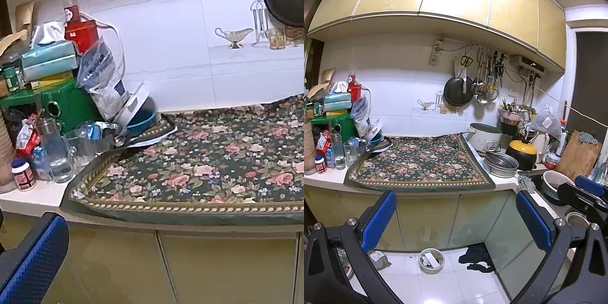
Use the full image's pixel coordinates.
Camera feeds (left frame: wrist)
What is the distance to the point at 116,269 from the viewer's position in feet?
2.830

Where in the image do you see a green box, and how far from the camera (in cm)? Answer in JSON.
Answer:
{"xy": [62, 102], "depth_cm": 94.0}

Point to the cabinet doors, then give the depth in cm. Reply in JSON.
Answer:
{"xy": [229, 284], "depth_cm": 74.3}

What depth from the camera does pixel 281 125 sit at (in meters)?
0.943

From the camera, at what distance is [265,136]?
2.935ft

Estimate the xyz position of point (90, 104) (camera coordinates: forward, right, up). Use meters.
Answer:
(1.036, -0.205, 0.157)

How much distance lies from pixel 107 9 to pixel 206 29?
37.4 centimetres

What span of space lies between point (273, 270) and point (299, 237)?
12.5 centimetres

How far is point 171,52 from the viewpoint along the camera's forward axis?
1064 millimetres

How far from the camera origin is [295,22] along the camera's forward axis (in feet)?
2.746

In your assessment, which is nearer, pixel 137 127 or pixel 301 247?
pixel 301 247

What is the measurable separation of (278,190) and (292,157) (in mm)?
151

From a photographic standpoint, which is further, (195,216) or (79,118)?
(79,118)

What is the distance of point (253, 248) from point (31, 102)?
0.780 meters

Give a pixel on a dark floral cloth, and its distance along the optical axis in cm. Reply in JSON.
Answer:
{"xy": [223, 169], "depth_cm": 78.3}

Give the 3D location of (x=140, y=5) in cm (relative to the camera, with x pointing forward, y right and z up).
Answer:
(102.1, -5.2, 50.3)

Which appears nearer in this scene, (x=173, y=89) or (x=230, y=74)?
(x=230, y=74)

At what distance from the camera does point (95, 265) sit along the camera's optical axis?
2.915ft

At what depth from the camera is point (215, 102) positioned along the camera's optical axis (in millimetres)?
1096

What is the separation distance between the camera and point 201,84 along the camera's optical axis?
42.57 inches
